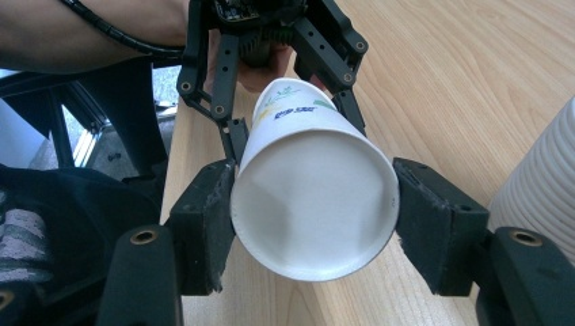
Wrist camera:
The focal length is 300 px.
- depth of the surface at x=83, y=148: 119.3 cm.
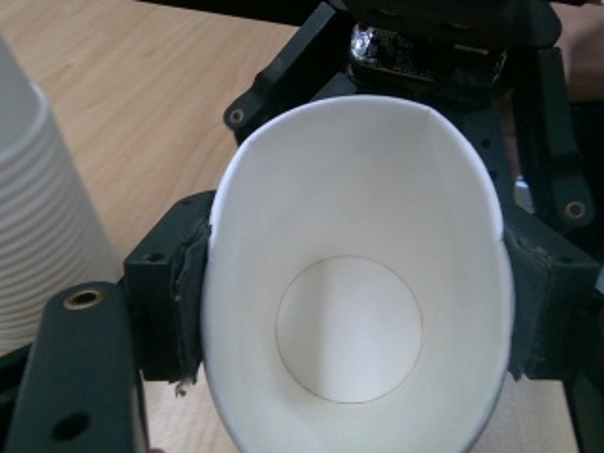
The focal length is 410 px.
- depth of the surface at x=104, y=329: 6.5 cm.
